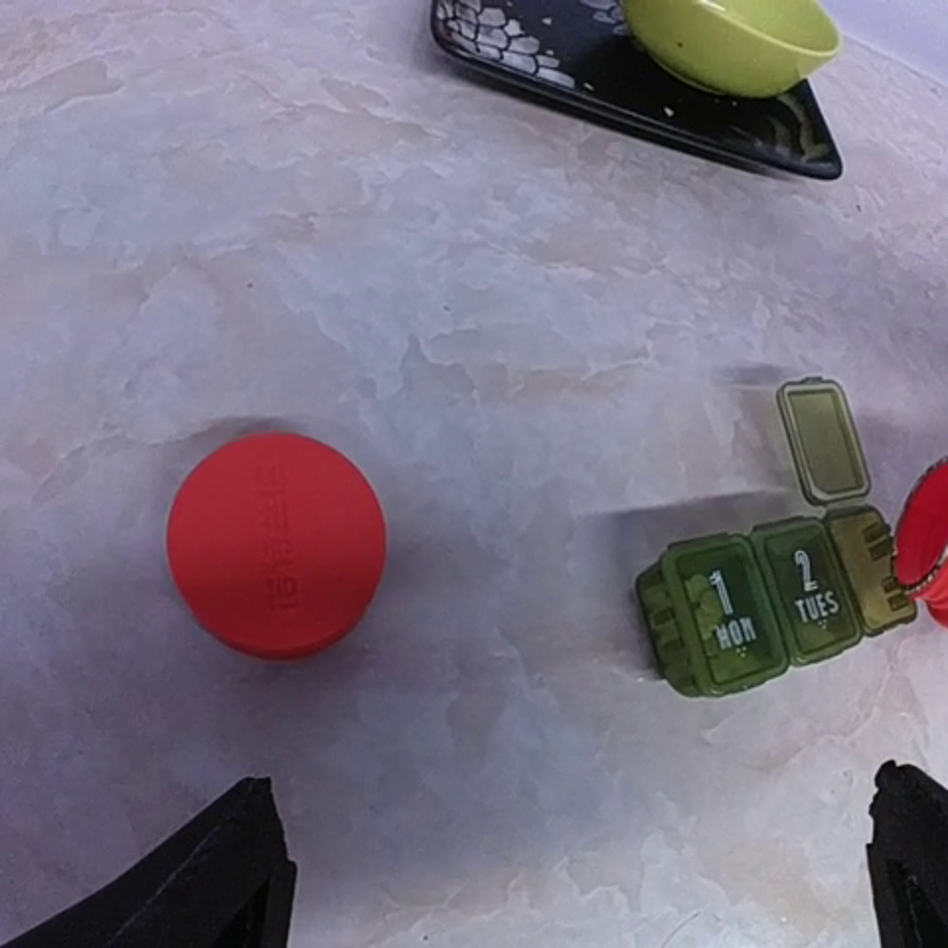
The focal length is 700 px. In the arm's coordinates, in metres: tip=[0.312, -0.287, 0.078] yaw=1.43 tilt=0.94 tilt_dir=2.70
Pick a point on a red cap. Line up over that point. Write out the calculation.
Red cap: pixel (275, 524)
Where the gripper would land: (464, 802)
Offset right in the image ≈ -0.050 m
Offset up in the image ≈ 0.060 m
Image right, in the arm's axes = (cos(yaw), sin(yaw)) = (cos(1.43), sin(1.43)) = (0.140, 0.990)
Image up, in the arm's axes = (-sin(yaw), cos(yaw)) = (-0.990, 0.140)
Move = offset right × image right + offset up × image up = -0.050 × (0.140, 0.990) + 0.060 × (-0.990, 0.140) = (-0.066, -0.041) m
New position = tip + move = (0.312, -0.287) + (-0.066, -0.041) = (0.246, -0.328) m
Distance to move = √((-0.066)² + (-0.041)²) = 0.078 m
Lined up before moving (within 0.02 m)? 0.078 ≥ 0.02, so no
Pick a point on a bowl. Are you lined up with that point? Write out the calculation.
Bowl: pixel (735, 48)
Where the gripper would land: (464, 802)
Offset right in the image ≈ 0.085 m
Offset up in the image ≈ 0.272 m
Image right, in the arm's axes = (cos(yaw), sin(yaw)) = (cos(1.43), sin(1.43)) = (0.140, 0.990)
Image up, in the arm's axes = (-sin(yaw), cos(yaw)) = (-0.990, 0.140)
Move = offset right × image right + offset up × image up = 0.085 × (0.140, 0.990) + 0.272 × (-0.990, 0.140) = (-0.257, 0.122) m
New position = tip + move = (0.312, -0.287) + (-0.257, 0.122) = (0.055, -0.165) m
Distance to move = √((-0.257)² + 0.122²) = 0.284 m
Lined up (within 0.02 m)? 0.284 ≥ 0.02, so no
